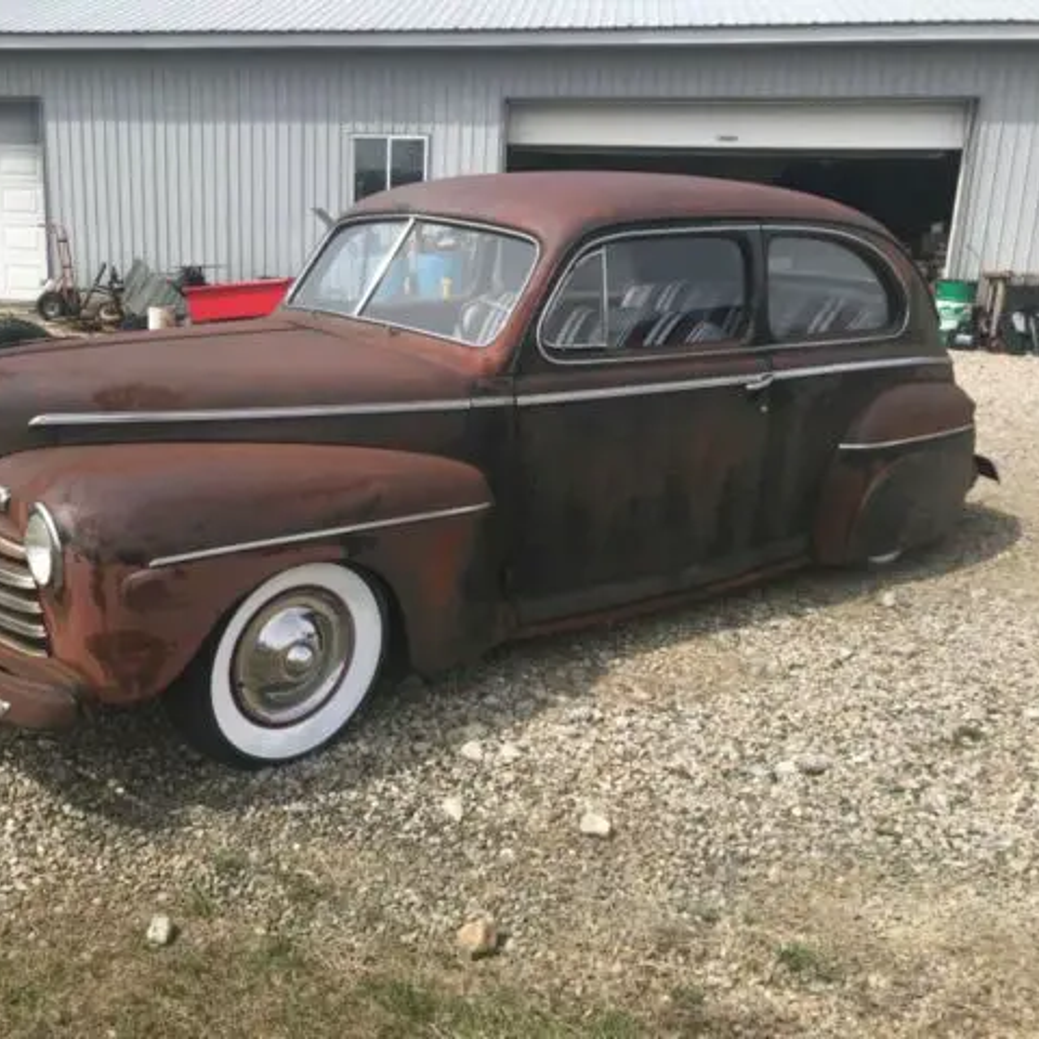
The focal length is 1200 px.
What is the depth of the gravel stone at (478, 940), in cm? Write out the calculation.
Endpoints: (455, 936), (501, 936)
Real size ≈ 11.0 cm
Apparent size = 501 - 455 = 46 px
Distance from the camera = focal length × real size / apparent size = 1200 × 11.0 / 46 = 287.0 cm
